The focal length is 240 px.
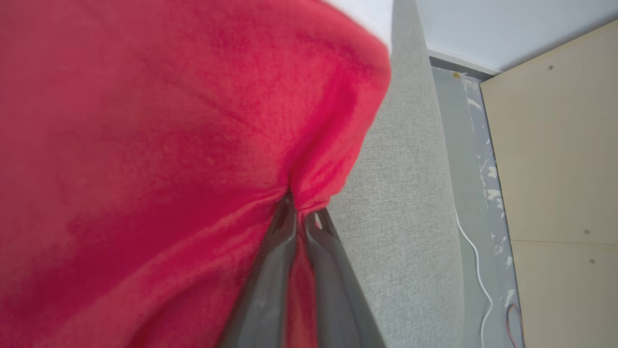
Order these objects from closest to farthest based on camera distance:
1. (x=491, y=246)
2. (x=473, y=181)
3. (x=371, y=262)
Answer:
(x=371, y=262) → (x=491, y=246) → (x=473, y=181)

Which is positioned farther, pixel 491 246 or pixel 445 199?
pixel 491 246

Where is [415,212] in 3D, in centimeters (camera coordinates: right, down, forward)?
(8.2, 1.6, 17.9)

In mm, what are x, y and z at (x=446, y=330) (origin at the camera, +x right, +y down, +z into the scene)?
(107, 109, 179)

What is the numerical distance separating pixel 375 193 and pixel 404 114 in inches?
2.76

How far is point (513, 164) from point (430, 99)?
76.8cm

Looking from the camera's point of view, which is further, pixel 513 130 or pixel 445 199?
pixel 513 130

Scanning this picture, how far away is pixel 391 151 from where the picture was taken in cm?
17.5

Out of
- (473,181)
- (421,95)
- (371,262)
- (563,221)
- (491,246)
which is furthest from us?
(473,181)

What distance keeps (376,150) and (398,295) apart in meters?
0.103

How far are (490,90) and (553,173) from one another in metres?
0.368

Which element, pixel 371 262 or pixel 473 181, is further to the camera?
pixel 473 181

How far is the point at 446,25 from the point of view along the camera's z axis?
0.549 m

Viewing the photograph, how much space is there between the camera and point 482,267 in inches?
25.03

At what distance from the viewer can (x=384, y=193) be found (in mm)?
168

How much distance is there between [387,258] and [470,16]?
657 mm

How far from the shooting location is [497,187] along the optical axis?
76.2cm

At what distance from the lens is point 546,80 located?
64.0 centimetres

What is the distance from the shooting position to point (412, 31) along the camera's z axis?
0.203 metres

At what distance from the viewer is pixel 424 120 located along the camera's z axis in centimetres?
19.5

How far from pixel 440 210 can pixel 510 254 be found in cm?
72.3

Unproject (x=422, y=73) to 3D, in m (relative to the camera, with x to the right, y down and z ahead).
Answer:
(0.097, -0.101, 0.200)

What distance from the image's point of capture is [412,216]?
17.7 centimetres
